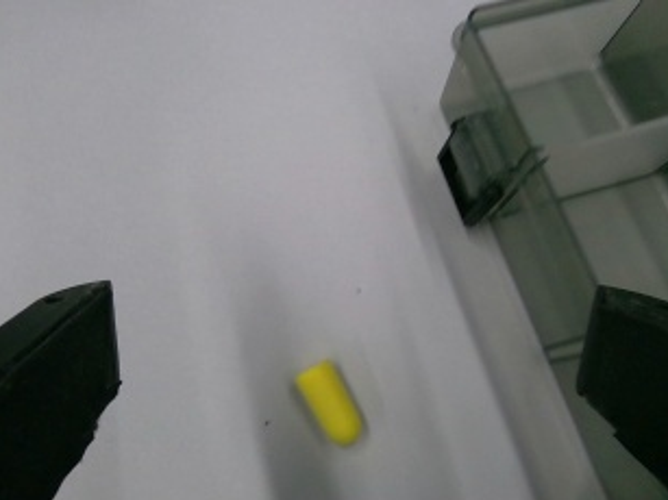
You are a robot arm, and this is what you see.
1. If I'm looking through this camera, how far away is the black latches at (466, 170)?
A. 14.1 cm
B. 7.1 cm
A.
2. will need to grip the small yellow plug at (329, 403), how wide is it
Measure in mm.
13 mm.
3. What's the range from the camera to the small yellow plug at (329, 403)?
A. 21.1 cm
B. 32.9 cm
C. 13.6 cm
C.
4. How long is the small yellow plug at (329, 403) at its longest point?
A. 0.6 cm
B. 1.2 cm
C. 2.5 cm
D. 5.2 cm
C.
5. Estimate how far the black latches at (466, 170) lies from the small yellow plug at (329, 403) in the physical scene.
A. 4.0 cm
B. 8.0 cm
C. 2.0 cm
B.
